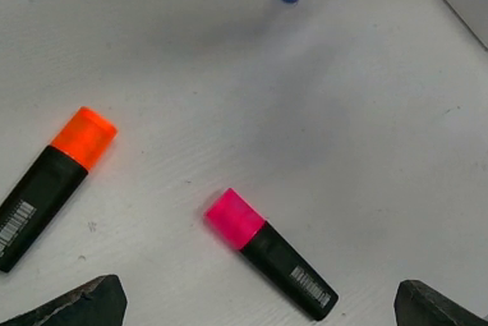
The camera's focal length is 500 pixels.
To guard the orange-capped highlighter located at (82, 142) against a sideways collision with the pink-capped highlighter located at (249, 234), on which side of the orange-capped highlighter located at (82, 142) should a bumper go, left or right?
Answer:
right
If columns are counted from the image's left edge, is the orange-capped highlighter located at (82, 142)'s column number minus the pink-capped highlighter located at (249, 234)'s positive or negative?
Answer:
negative
